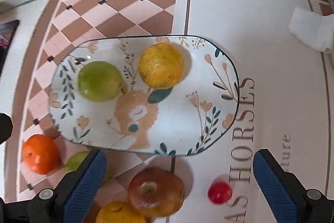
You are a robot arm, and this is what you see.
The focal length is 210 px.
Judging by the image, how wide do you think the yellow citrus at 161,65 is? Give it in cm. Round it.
around 6 cm

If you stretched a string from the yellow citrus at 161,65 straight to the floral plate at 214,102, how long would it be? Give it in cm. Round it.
around 8 cm

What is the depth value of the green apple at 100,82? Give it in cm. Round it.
around 25 cm

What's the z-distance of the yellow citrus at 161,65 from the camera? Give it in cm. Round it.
around 23 cm

